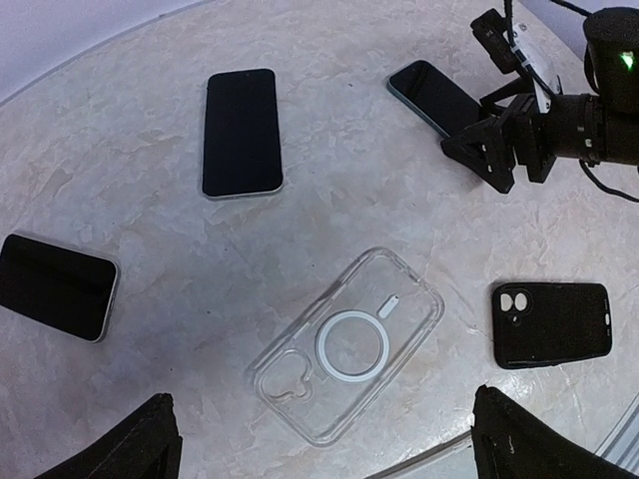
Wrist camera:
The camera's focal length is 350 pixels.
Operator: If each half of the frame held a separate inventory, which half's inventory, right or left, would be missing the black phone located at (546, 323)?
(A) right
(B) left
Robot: (B) left
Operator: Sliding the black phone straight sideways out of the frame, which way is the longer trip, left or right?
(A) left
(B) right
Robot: (A) left
